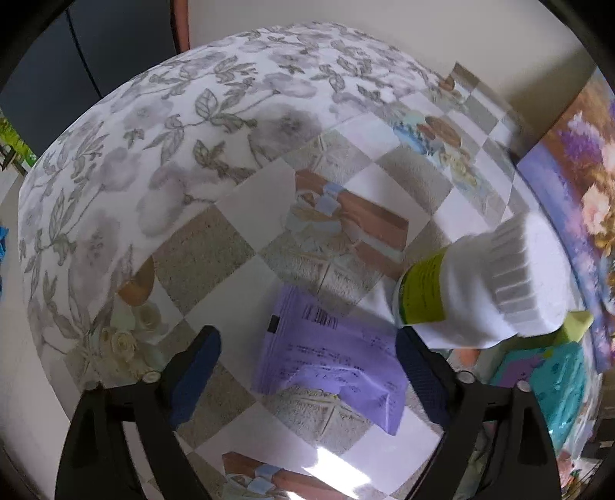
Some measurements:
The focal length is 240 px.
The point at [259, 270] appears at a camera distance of one hundred forty-five millimetres.
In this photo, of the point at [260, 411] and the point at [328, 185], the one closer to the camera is the point at [260, 411].
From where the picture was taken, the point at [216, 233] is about one hundred forty-eight millimetres away.
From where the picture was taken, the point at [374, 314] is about one hundred forty-seven millimetres away.
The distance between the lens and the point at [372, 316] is one hundred forty-seven millimetres.
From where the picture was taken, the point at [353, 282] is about one hundred fifty-one millimetres away.
